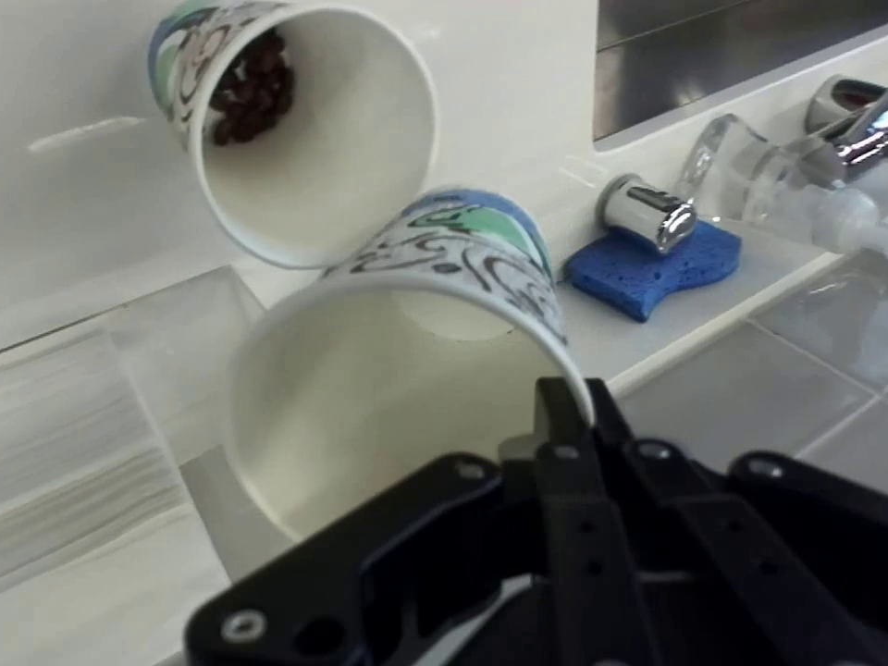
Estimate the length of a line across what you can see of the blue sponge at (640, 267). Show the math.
Physical size ≈ 10.8 cm
Opposite edges: (591, 294), (717, 227)
Apparent size = sqrt((717 - 591)^2 + (294 - 227)^2) = 143 px
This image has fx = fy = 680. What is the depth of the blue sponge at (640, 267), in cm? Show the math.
Distance from the camera = focal length * physical size / apparent size = 680 * 10.8 / 143 = 51.4 cm
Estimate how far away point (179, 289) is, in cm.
34.1
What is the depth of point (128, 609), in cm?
23.5
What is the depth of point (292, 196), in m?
0.278
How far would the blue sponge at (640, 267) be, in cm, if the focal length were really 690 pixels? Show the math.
Distance from the camera = focal length * physical size / apparent size = 690 * 10.8 / 143 = 52.1 cm
